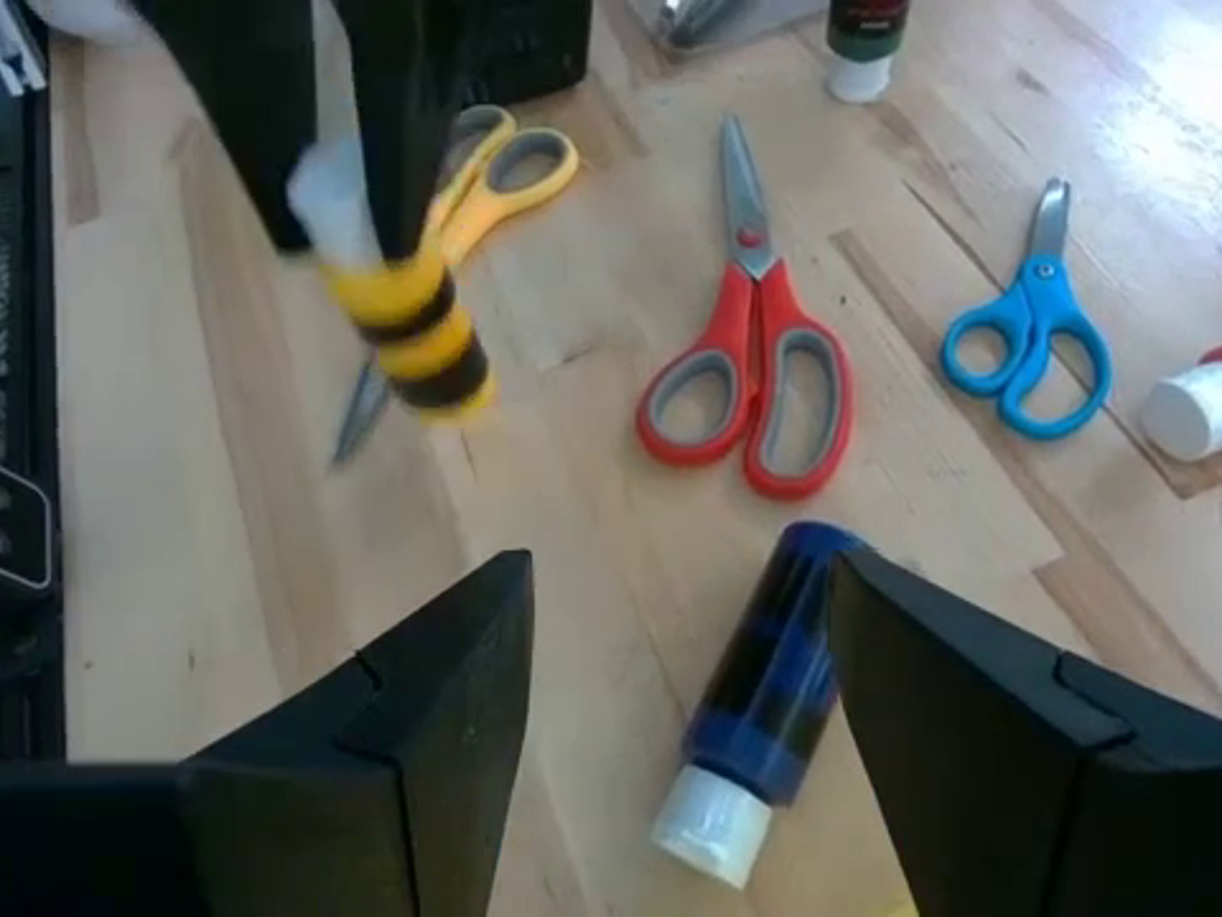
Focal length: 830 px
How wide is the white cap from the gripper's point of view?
2.5 centimeters

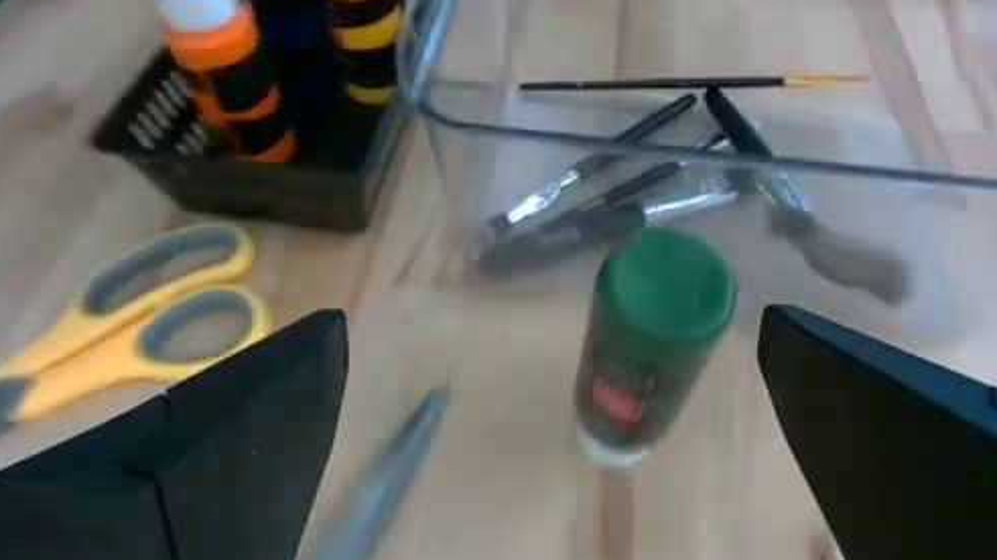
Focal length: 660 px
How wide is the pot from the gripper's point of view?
3.1 centimeters

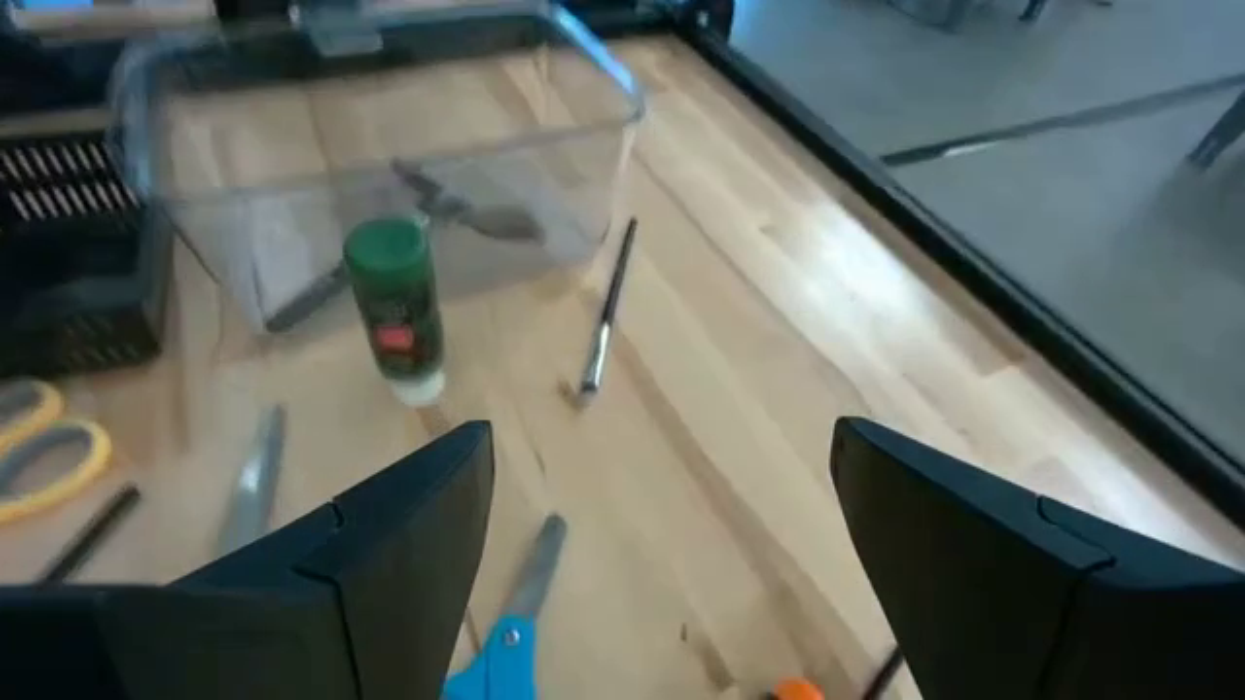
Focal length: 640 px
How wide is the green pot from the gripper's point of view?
3.0 centimeters

